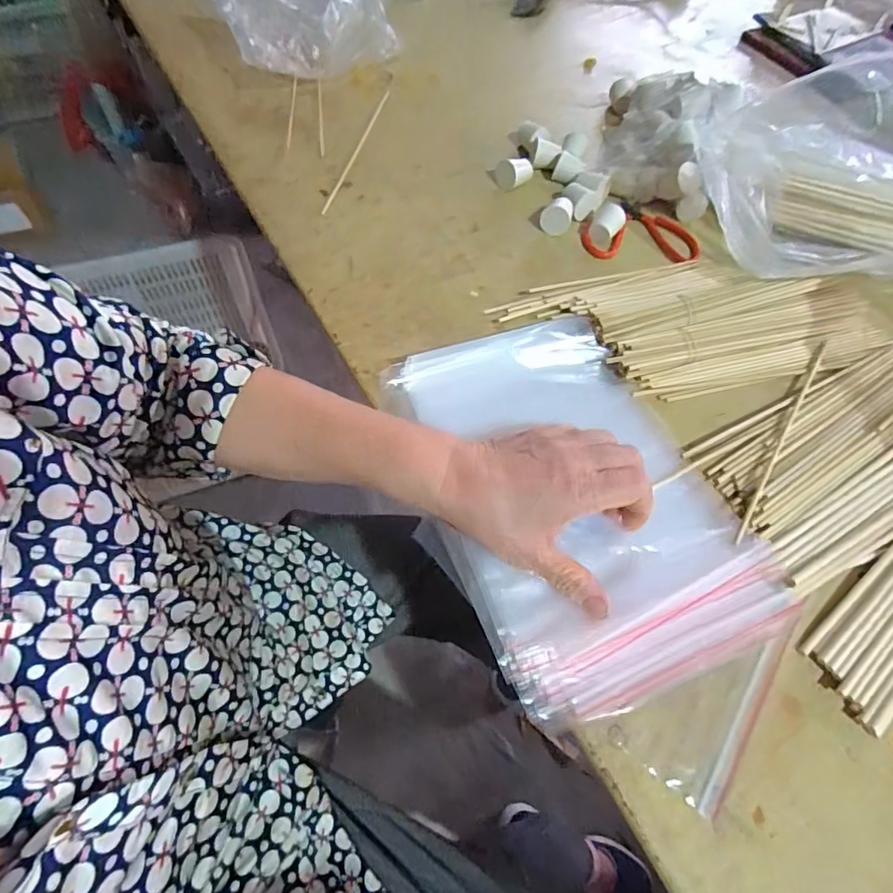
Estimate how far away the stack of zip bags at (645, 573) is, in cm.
34.6
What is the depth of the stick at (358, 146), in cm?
55.1
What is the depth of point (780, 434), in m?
0.382
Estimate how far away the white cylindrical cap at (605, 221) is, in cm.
48.8
